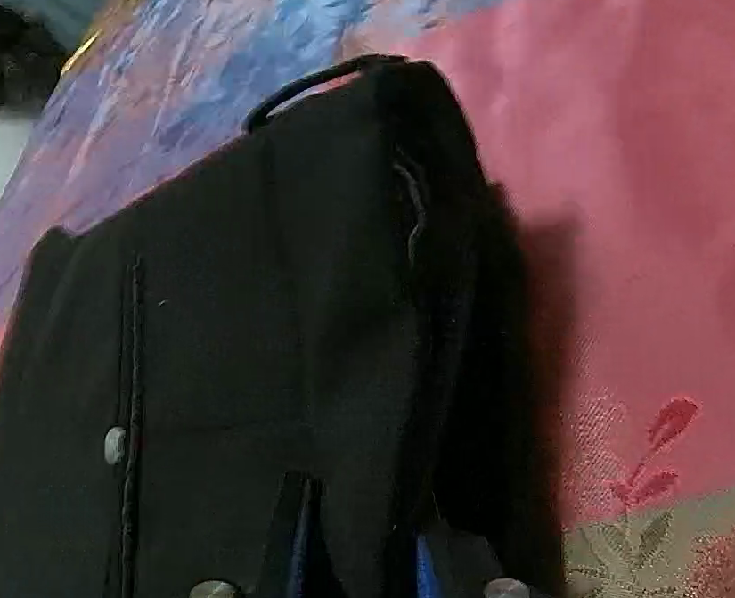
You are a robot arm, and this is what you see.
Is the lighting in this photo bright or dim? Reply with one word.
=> Dim
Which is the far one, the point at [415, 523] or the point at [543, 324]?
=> point at [543, 324]
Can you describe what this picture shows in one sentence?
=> A black fabric item that looks like a bag, with a loop at its top, lies on colourful pink, blue and purple fabric, with gripper fingers at the bottom edge.
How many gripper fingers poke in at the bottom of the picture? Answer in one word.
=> Two
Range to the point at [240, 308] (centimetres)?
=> 13.7
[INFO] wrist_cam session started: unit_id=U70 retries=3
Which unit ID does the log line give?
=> The log line gives the unit ID as U70.
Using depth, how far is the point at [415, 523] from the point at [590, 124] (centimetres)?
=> 14.7
